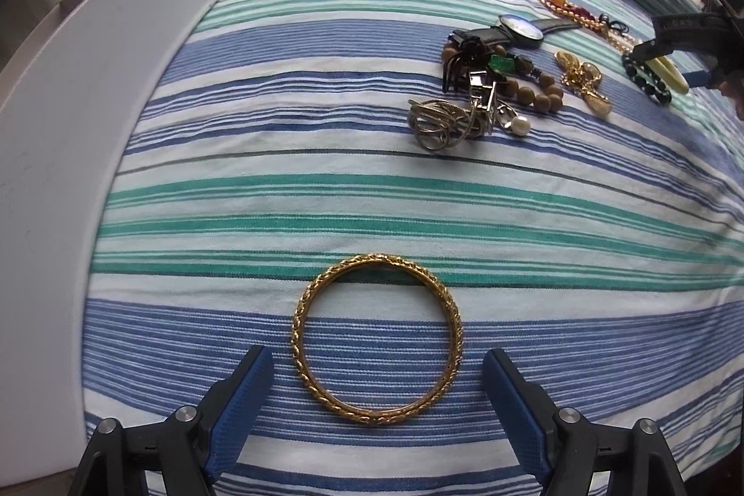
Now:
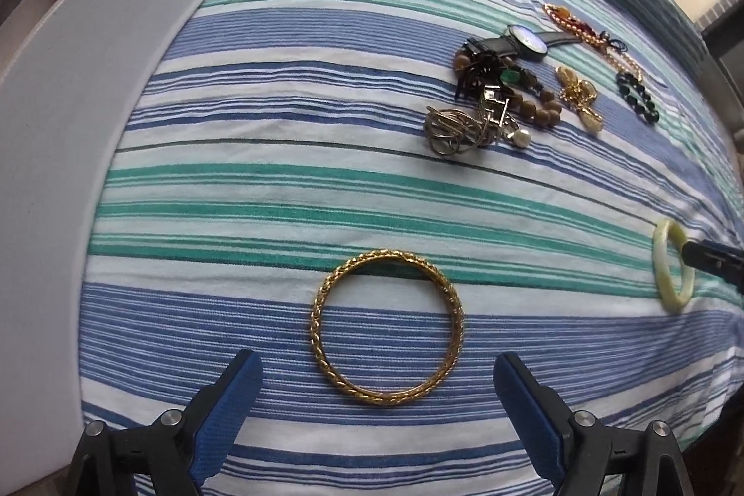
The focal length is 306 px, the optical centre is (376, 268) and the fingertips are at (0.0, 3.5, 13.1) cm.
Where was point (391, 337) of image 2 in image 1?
[380, 349]
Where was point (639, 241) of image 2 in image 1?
[663, 228]
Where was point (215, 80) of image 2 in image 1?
[204, 100]
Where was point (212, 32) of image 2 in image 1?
[202, 56]
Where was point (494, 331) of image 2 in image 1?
[501, 339]
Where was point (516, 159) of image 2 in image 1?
[517, 149]
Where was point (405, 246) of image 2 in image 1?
[392, 250]
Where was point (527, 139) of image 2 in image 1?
[526, 126]
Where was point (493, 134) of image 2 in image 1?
[485, 123]
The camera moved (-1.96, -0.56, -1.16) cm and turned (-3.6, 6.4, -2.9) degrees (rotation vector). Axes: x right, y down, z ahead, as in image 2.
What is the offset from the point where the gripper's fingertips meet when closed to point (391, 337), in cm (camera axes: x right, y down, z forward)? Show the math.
In image 1: (380, 349)
Lens distortion: small
Without the rotation = (380, 349) rotated by (3.6, -6.4, 2.9) degrees = (342, 328)
Parallax in x = 342 − 391 = -49 px
Pixels from centre = 342 − 376 = -34 px
Depth = (focal length × move right − pixels from centre × move ahead) / parallax = (306 × (-1.96) − (-34) × (-1.16)) / (-49) = (-599.76 − 39.44) / (-49) = -639.2 / (-49) = 13.0 cm
Right of the camera = (x − centre x) × depth / focal length = (391 − 376) × 13.0 / 306 = 0.6 cm
Down from the camera = (y − centre y) × depth / focal length = (337 − 268) × 13.0 / 306 = 2.9 cm
From the fingertips = (right, down, depth) − fingertips = (0.6, 2.9, 13.0) − (0.0, 3.5, 13.1) = (0.6, -0.6, -0.1) cm
Between the fingers? yes
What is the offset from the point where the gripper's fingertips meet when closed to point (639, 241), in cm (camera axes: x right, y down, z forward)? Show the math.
In image 1: (663, 228)
Lens distortion: too large to triangulate
Depth by eye ≈ 16.8 cm
Right of the camera ≈ 19.9 cm
Down from the camera ≈ -2.1 cm
From the fingertips = (right, down, depth) − fingertips = (19.9, -2.1, 16.8) − (0.0, 3.5, 13.1) = (19.9, -5.6, 3.7) cm
Between the fingers? no
